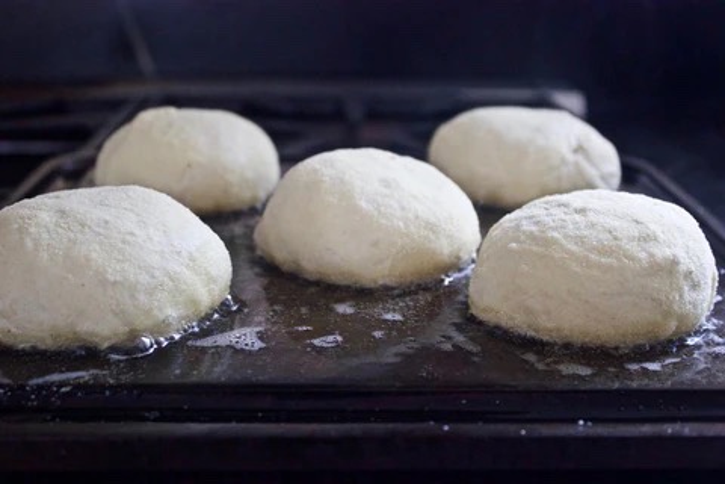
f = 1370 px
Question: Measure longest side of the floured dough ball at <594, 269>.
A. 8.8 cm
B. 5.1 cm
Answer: A

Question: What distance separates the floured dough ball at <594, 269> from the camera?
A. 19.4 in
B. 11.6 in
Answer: A

